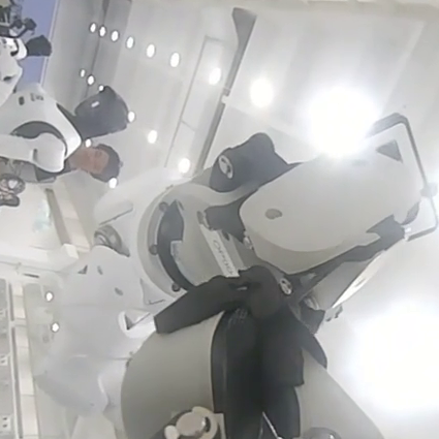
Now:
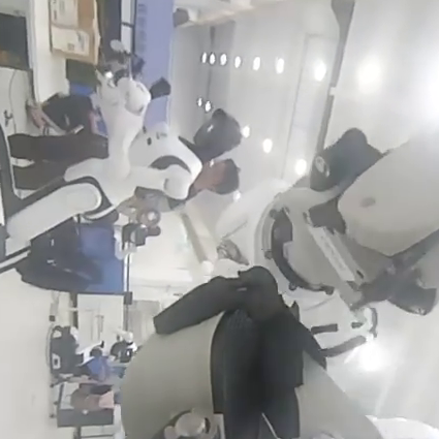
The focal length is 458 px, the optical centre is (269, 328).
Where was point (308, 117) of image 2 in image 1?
[197, 118]
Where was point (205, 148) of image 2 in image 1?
[86, 123]
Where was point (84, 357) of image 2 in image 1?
out of view
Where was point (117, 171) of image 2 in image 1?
out of view
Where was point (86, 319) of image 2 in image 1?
out of view
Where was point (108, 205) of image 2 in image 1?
out of view
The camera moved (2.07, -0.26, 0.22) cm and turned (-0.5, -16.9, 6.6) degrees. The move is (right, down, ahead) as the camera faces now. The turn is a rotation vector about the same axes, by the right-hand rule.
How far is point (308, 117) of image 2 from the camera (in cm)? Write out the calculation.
Match in image 1: (197, 118)
Lens distortion: small
Corrected for the turn = (197, 118) rotated by (0.5, 16.9, -6.6) degrees = (309, 117)
Parallax in x = 309 - 308 = 1 px, too small to triangulate
Depth ≈ 653.6 cm
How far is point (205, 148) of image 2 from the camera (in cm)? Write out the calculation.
Match in image 1: (86, 123)
Lens distortion: small
Corrected for the turn = (86, 123) rotated by (0.5, 16.9, -6.6) degrees = (209, 147)
Parallax in x = 209 - 205 = 4 px, too small to triangulate
Depth ≈ 216.9 cm
